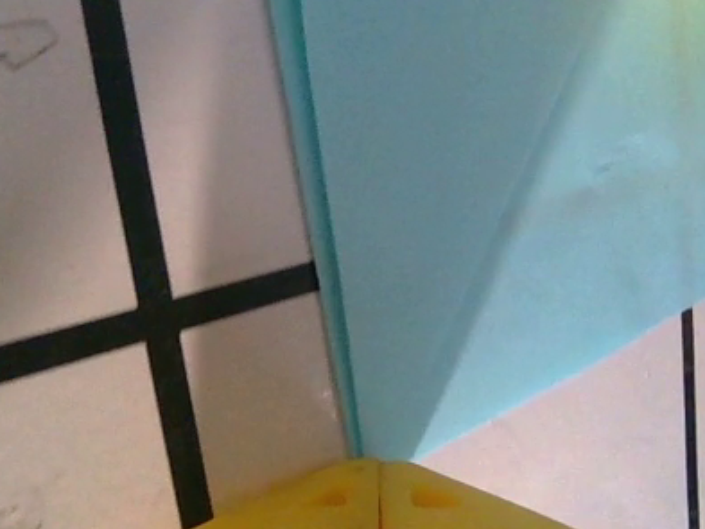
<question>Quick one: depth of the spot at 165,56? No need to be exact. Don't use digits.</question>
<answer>Seventy-five millimetres.</answer>
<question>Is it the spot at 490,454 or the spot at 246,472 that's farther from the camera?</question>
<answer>The spot at 490,454.</answer>
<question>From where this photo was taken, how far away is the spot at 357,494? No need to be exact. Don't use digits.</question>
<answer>Eighty-two millimetres.</answer>
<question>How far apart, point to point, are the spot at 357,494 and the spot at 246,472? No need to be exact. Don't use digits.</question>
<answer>Fourteen millimetres.</answer>
